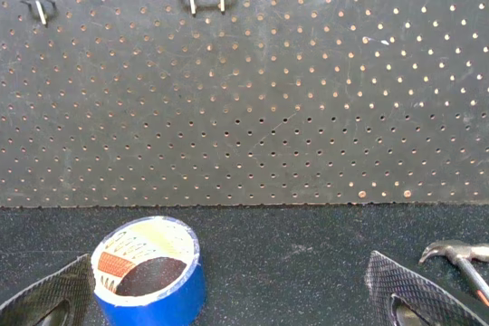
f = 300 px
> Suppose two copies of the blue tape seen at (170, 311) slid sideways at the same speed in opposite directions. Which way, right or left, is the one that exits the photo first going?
left
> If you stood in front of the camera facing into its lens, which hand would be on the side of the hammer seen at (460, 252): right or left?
left
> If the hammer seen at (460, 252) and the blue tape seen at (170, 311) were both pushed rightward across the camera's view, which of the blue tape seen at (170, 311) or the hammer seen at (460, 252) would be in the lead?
the hammer
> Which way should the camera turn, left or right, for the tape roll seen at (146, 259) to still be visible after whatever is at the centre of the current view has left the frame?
left
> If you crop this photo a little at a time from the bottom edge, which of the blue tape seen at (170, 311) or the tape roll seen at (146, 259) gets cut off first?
the blue tape
